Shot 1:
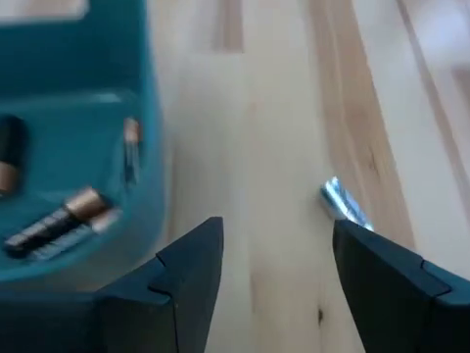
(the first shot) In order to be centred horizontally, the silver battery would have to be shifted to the left.
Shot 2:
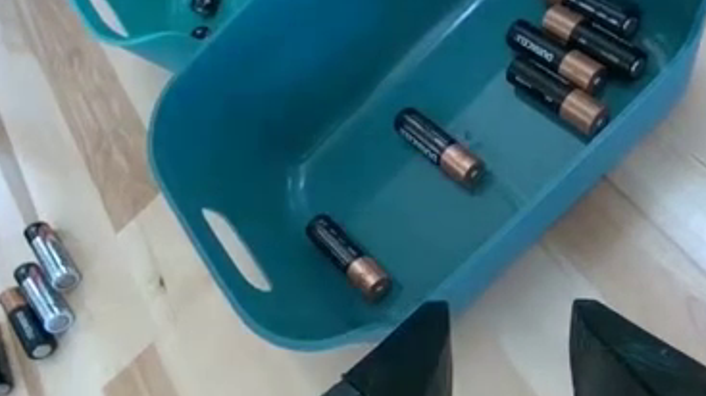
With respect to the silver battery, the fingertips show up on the right side of the frame.
